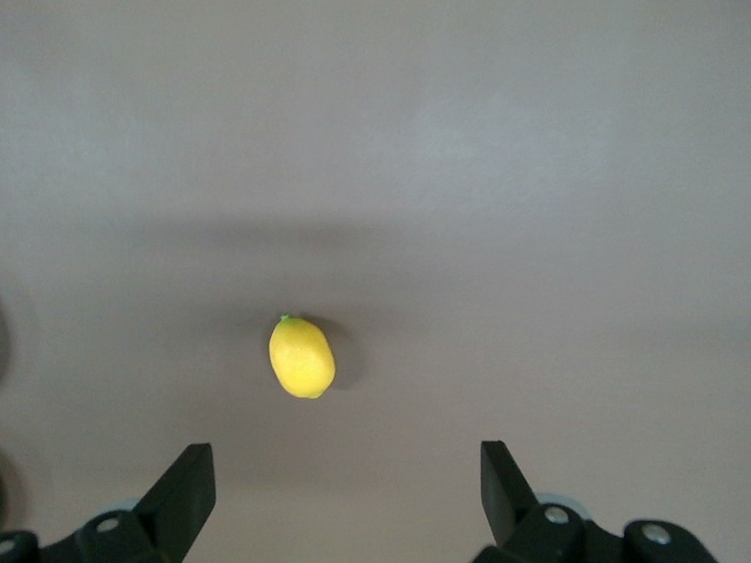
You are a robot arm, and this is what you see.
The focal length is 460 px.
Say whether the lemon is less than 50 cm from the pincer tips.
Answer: Yes.
